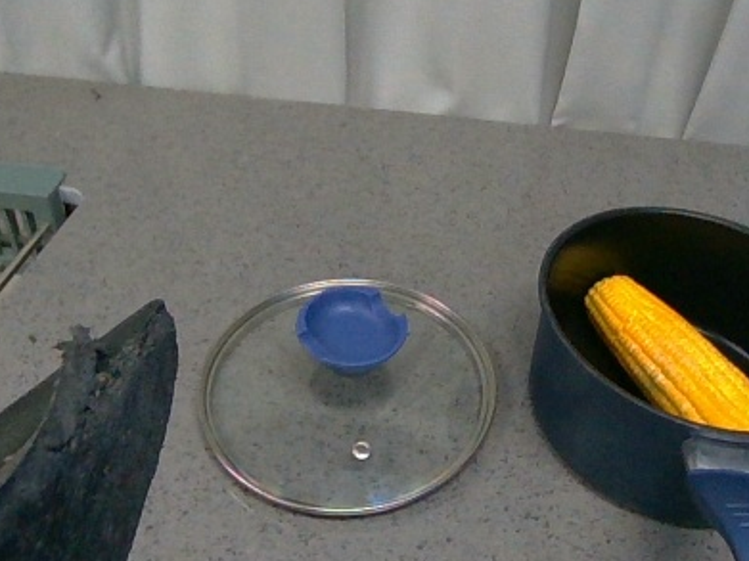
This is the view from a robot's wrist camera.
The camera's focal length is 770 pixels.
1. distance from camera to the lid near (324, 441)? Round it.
around 0.41m
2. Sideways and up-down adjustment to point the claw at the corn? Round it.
0.12m right / 0.21m down
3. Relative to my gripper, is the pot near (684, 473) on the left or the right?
right
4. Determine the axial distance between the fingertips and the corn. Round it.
around 0.23m
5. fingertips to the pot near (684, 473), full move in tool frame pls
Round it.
0.11m right / 0.21m down / 0.15m forward
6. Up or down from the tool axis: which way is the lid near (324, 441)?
down
